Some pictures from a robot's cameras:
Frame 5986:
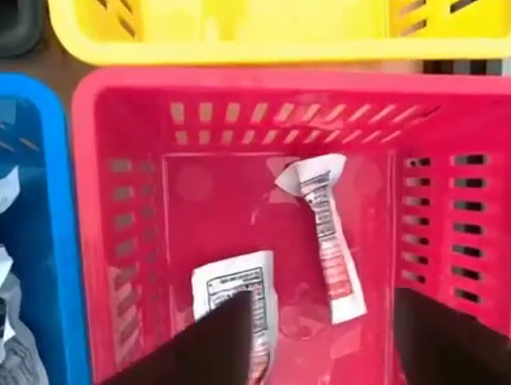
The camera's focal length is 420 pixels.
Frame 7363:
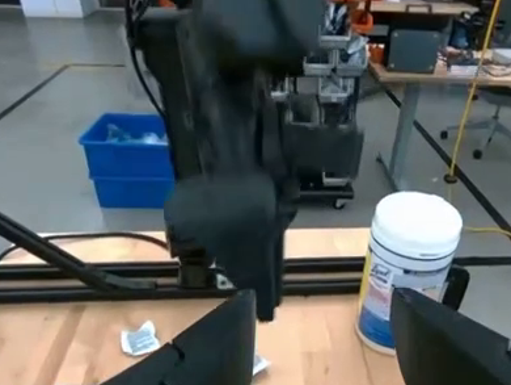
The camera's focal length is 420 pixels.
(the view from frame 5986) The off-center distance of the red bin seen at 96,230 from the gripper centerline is 5.1 centimeters to the left.
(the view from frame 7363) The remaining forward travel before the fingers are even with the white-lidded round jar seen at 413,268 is 37.5 centimeters.
